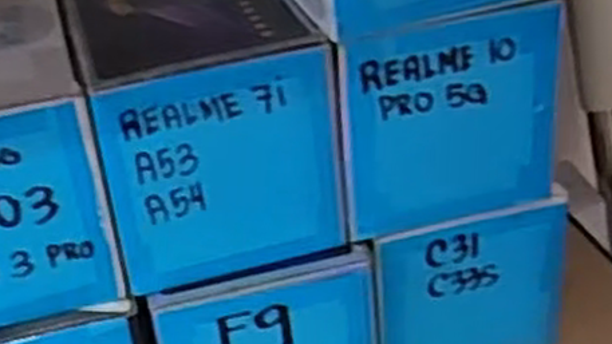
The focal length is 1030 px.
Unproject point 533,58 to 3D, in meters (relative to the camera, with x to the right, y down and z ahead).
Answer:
(0.093, -0.046, 0.424)

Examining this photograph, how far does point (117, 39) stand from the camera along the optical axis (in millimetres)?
423

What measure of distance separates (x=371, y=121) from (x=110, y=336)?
139mm

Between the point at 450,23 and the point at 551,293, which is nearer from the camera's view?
the point at 450,23

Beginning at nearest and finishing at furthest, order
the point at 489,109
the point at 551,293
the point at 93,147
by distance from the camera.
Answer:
the point at 93,147 < the point at 489,109 < the point at 551,293

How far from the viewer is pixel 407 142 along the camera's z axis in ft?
1.405

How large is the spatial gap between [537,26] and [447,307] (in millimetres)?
138

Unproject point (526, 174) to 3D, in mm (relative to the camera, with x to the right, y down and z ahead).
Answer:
(96, 1, 452)

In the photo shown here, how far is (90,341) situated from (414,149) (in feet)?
0.514

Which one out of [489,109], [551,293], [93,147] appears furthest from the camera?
[551,293]

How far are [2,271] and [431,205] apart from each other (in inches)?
7.23

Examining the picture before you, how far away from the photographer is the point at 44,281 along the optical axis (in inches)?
16.07

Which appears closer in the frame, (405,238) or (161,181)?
(161,181)

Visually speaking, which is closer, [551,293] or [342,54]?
[342,54]

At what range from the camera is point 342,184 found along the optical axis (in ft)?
1.406

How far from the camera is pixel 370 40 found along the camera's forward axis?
1.312ft

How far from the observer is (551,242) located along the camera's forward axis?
0.476 metres

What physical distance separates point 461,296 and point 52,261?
0.618 feet

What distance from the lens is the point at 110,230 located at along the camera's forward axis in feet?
1.336

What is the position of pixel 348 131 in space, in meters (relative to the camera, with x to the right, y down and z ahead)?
(0.017, -0.016, 0.417)

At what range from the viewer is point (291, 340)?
443mm

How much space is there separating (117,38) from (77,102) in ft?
0.181

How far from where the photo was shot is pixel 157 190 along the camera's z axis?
0.404 m
